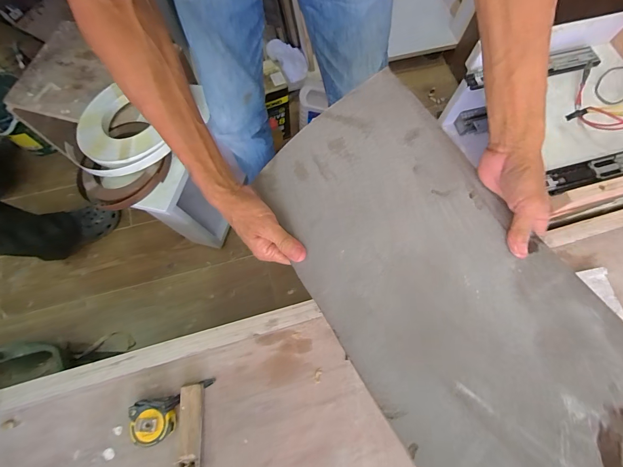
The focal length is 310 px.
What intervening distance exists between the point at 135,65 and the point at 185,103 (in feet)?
0.192

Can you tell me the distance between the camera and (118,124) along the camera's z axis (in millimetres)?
772

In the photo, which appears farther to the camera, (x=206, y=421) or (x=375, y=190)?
(x=206, y=421)

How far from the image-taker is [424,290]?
33.9 cm

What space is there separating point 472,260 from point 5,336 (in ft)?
4.031

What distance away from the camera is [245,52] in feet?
1.758

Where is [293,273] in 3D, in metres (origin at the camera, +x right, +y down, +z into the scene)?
(-0.060, 0.130, 1.024)

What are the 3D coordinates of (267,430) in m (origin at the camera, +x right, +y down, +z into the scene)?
(-0.077, 0.345, 0.549)

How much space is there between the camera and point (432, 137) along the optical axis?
39.1 centimetres

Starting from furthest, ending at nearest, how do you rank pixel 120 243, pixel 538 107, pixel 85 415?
pixel 120 243
pixel 85 415
pixel 538 107

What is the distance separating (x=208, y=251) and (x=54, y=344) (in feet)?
1.607

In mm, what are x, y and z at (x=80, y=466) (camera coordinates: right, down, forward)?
(-388, 392, 528)

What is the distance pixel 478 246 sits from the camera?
13.82 inches

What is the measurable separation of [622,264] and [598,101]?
35.1 centimetres

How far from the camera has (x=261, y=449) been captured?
0.540 m

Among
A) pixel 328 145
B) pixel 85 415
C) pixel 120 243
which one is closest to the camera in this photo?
pixel 328 145

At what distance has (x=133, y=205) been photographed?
692mm

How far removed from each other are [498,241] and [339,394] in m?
0.393

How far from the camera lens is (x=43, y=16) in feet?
3.344

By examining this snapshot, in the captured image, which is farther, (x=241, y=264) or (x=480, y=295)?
(x=241, y=264)

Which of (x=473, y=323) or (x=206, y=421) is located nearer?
(x=473, y=323)

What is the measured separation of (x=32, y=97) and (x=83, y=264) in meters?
0.492

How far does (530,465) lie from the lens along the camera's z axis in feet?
0.957
